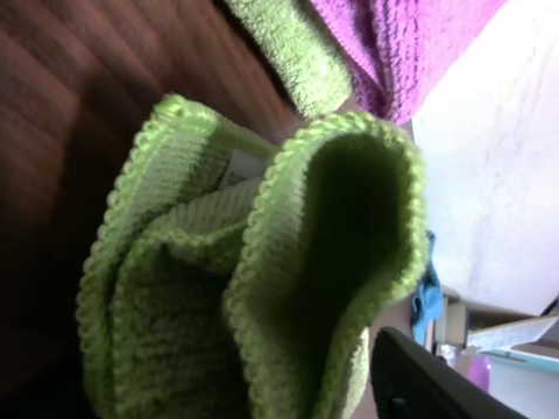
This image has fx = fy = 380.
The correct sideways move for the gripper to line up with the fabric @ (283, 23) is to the right.
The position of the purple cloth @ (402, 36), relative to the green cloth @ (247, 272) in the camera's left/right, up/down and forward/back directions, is 5.0 centimetres to the right, 6.7 centimetres up and 5.0 centimetres forward.
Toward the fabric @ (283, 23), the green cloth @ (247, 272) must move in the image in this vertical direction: up.
